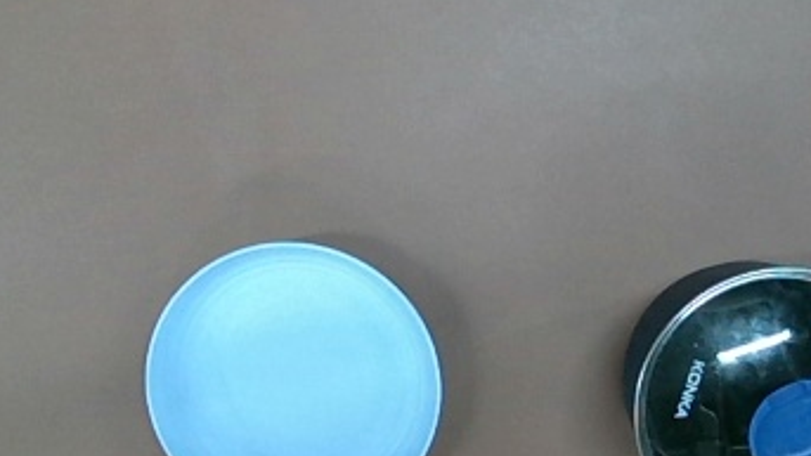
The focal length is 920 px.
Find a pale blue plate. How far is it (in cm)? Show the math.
Position in the image: (289, 360)
Opposite edges: (147, 383), (440, 383)
Apparent span = 440 - 147 = 293 px
True span ≈ 19.7 cm
Depth = focal length × true span / apparent span = 920 × 19.7 / 293 = 61.9 cm
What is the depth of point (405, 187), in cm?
61.1
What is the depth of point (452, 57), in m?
0.594
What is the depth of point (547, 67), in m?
0.593
